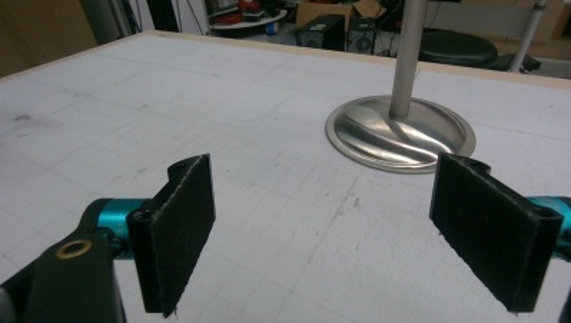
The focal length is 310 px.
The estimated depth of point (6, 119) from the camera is 0.403 meters.
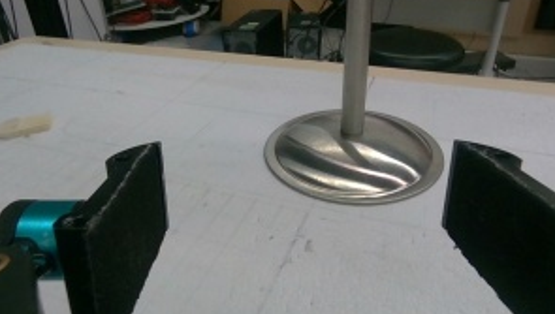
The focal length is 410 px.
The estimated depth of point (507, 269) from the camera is 0.082 meters.
